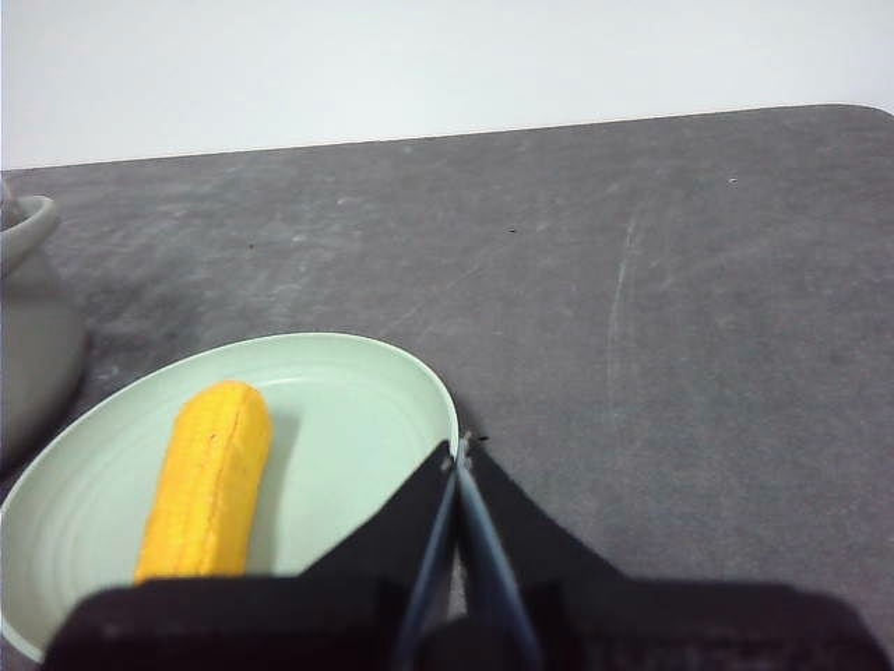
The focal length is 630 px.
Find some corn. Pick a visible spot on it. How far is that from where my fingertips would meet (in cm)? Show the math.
Where the fingertips would meet: at (457, 455), depth ≈ 13.4 cm
Corn: at (206, 492), depth ≈ 24.9 cm
Ahead = object depth - fingertip depth = 24.9 - 13.4 = 11.5 cm
Right of the fingertips ≈ -9.9 cm
Down from the fingertips ≈ 3.7 cm
Distance = √(ahead² + right² + down²) = √(11.5² + (-9.9)² + 3.7²) = 15.6 cm
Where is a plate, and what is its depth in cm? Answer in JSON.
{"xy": [361, 411], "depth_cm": 33.3}
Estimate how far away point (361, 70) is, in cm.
75.0
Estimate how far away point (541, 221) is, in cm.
52.8
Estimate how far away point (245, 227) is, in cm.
59.4
